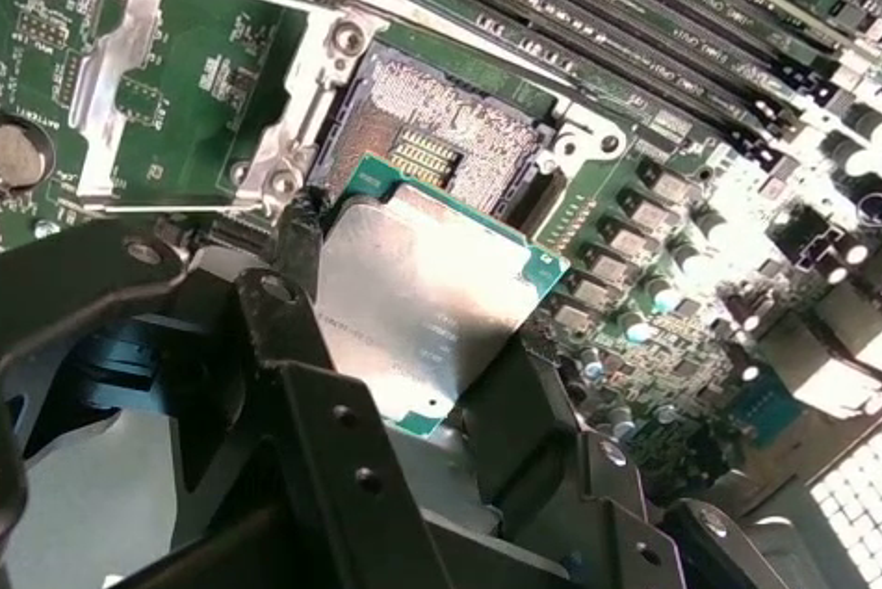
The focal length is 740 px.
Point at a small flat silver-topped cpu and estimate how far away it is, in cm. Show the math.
Location: (433, 298)
Opposite edges: (321, 252), (497, 352)
Size in pixels = sqrt((497 - 321)**2 + (352 - 252)**2) = 202 px
True size ~ 4.2 cm
Depth = focal length * true size / size in pixels = 740 * 4.2 / 202 = 15.4 cm
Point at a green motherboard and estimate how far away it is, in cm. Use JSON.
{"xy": [43, 30], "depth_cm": 20.3}
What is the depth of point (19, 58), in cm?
20.8
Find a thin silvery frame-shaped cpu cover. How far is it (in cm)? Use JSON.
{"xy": [104, 91], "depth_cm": 21.2}
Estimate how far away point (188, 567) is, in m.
0.071
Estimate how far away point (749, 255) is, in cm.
23.7
